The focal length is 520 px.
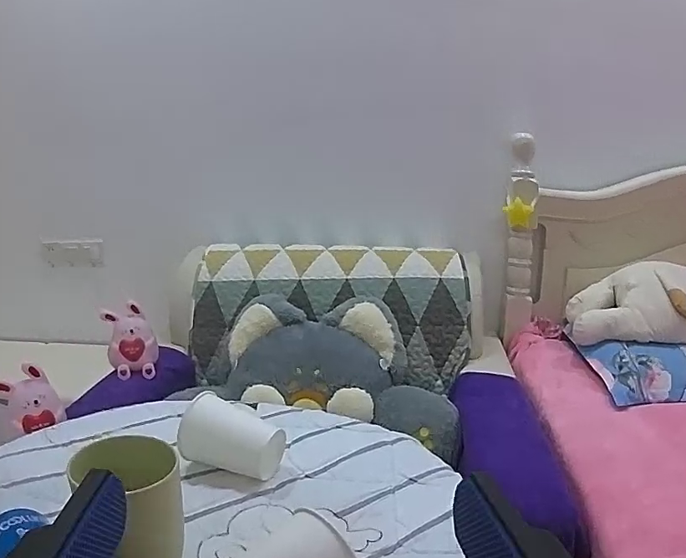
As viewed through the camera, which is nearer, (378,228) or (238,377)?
(238,377)

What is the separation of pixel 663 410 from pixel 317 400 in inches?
27.71

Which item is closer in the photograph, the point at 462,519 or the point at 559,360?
the point at 462,519

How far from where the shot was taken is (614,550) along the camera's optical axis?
1.730 feet

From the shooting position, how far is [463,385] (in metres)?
1.019

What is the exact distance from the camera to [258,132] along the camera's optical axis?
4.256ft

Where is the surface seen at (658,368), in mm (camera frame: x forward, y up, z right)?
(931, -164, 670)

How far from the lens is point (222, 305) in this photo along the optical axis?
1.203 m

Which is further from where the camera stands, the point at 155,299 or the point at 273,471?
the point at 155,299

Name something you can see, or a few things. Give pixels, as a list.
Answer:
- green cup (134,514)

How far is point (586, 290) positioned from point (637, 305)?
166mm

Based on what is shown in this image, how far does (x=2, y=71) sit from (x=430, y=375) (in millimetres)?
1593

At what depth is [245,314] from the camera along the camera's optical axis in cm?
113.6

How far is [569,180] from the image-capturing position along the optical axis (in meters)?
1.239

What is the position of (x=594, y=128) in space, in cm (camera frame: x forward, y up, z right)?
(120.1, 40.7, 66.2)

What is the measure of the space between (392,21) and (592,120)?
56.7cm

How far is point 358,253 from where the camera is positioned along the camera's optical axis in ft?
4.170

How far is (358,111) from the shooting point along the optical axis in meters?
1.260
